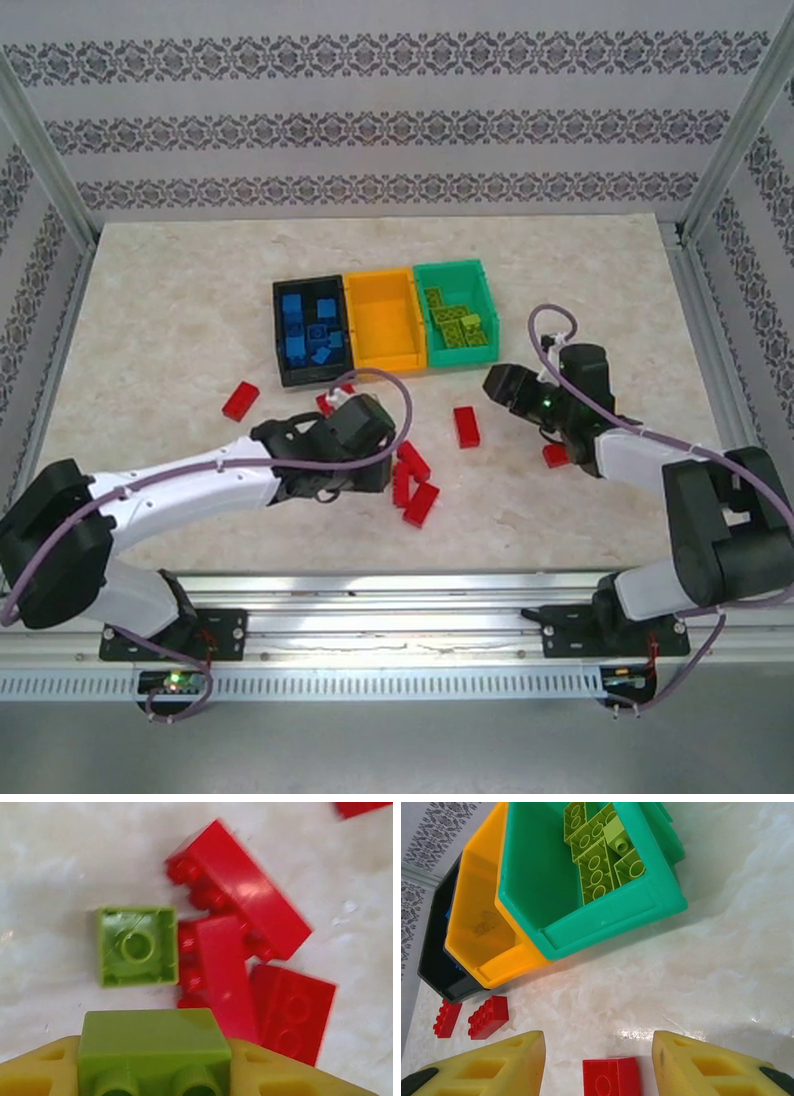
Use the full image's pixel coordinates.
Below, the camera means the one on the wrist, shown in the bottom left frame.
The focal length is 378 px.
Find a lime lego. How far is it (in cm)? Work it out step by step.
Position in the image: (153, 1045)
Edges: (78, 1078), (229, 1078)
Apparent span = 229 - 78 = 151 px
Real span ≈ 2.9 cm
Distance from the camera = focal length * real span / apparent span = 378 * 2.9 / 151 = 7.3 cm
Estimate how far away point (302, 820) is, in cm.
19.5
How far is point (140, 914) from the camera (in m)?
0.153
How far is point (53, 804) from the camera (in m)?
0.164
